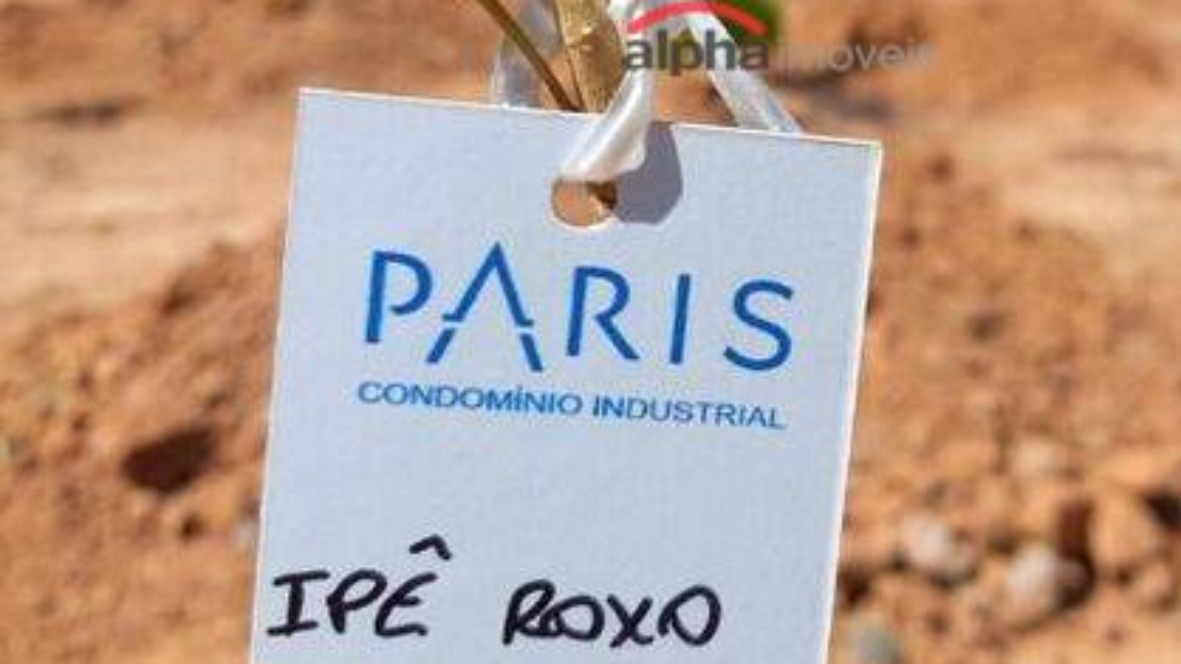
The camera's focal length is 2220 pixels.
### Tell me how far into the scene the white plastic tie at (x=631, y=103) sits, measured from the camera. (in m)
0.294 meters

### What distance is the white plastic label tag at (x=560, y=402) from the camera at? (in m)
0.304 meters

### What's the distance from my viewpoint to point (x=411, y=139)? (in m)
0.298 meters

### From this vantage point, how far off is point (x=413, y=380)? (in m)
0.301 meters

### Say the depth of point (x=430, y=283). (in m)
0.301 meters

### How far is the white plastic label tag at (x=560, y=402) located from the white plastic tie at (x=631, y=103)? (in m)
0.044 meters

